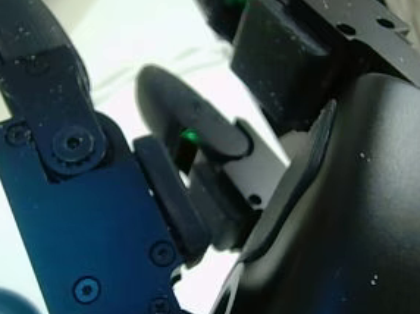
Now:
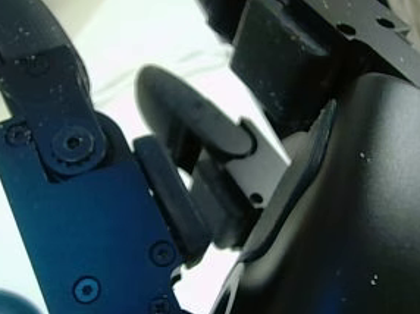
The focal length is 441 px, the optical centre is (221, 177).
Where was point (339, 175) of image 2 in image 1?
on the gripper
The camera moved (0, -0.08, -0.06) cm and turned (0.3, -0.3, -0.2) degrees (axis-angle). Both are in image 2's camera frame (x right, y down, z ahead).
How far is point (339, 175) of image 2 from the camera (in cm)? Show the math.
In image 1: it moves with the camera, so can't triangulate
Depth ≈ 6.3 cm
